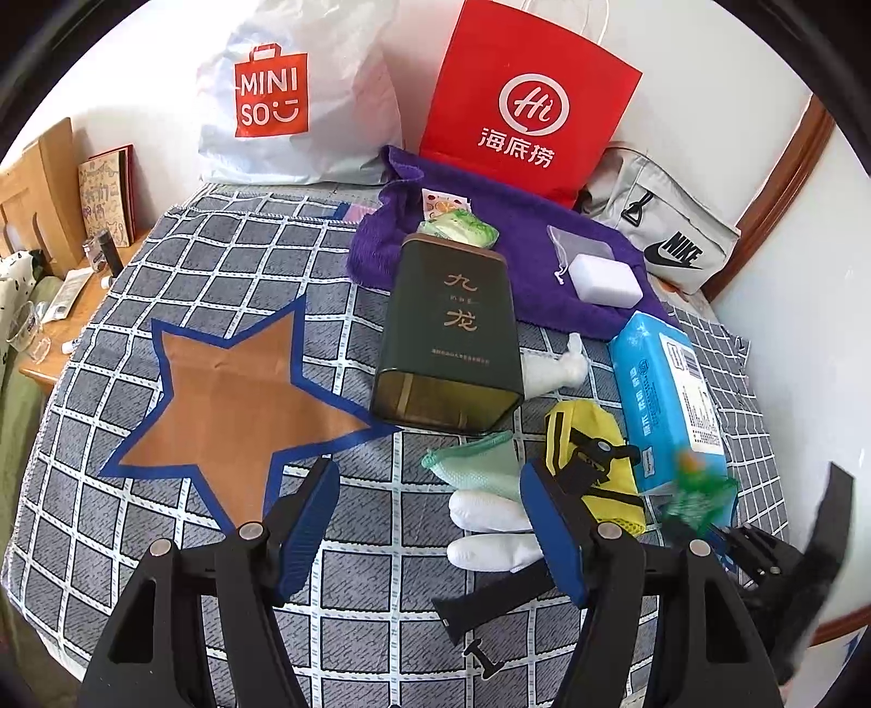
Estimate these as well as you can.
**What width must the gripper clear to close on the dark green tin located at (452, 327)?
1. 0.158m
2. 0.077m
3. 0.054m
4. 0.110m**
2

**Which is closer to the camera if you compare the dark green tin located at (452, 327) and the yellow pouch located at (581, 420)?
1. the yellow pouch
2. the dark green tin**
2

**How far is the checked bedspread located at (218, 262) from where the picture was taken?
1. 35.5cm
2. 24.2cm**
2

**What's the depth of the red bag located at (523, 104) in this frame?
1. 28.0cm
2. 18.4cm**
1

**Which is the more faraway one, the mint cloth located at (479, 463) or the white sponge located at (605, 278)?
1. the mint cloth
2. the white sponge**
2

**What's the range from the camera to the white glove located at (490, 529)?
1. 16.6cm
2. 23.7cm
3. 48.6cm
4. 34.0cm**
1

